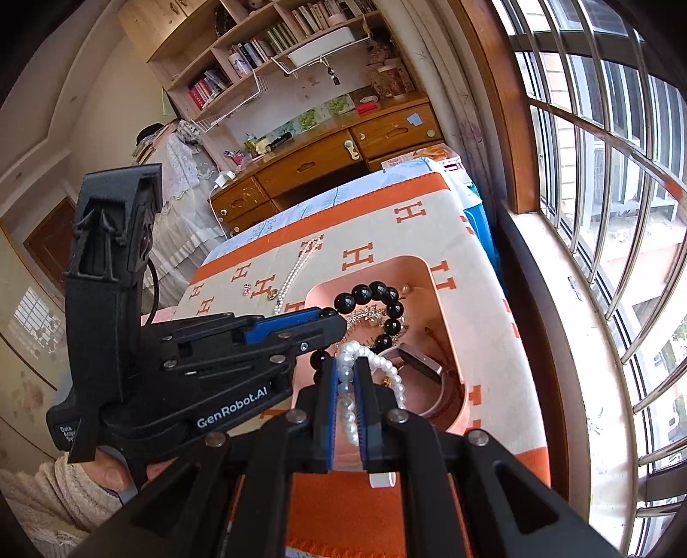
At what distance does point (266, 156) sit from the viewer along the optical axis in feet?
3.94

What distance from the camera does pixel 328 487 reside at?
174 millimetres

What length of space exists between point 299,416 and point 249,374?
0.03 m

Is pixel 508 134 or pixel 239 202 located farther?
pixel 239 202

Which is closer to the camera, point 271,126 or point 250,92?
point 250,92

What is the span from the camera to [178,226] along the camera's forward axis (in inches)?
49.24

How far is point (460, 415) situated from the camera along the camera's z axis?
0.13 m

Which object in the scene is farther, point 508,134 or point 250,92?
point 250,92

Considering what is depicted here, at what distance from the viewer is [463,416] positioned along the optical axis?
138 millimetres

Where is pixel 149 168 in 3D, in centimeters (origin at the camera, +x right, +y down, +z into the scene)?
(-6.5, -4.2, 6.1)

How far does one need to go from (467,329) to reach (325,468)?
190 mm

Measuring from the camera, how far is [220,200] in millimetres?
1195

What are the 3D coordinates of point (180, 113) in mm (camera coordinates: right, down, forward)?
(-942, -1042, 1008)

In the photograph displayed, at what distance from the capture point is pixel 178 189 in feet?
3.96

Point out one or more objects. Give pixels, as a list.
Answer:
- bangle (354, 349)
- white pearl bracelet (378, 365)

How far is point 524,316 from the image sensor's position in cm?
77.4

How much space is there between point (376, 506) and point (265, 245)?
51.1 centimetres

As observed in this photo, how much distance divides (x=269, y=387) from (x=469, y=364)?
0.542 feet
